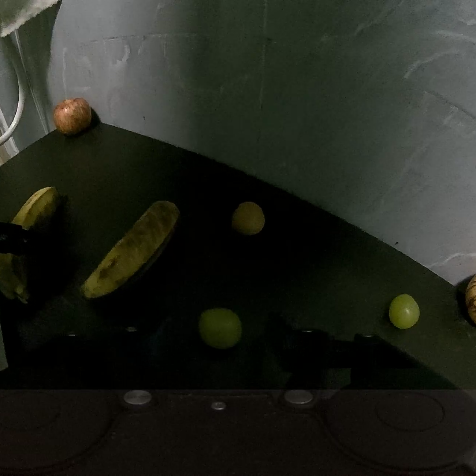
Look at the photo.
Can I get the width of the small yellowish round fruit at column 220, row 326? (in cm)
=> Just about 2.6 centimeters.
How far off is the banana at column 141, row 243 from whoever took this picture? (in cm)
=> Estimated at 18.6 centimeters.
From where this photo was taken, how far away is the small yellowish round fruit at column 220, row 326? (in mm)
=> It's roughly 158 millimeters from the lens.
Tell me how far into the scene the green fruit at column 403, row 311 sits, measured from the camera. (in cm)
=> It's about 16.1 centimeters away.
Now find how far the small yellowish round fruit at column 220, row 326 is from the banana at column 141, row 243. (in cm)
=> About 7.9 centimeters.
